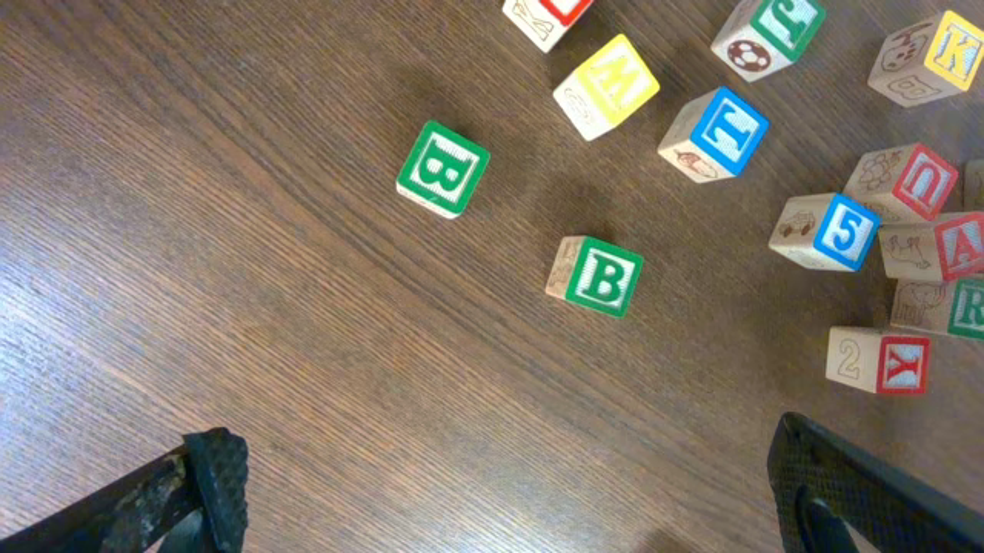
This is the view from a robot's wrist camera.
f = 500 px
Operator: A bar sliding in from the right side of the image would reach which one last, the red-faced cube at (903, 178) or the green cube at (442, 171)?
Robot: the green cube
Operator: If every pixel's y is replaced by the image height minus y, which side of the red-faced cube at (903, 178) does the green cube at (442, 171) land on, left or right?
Robot: left
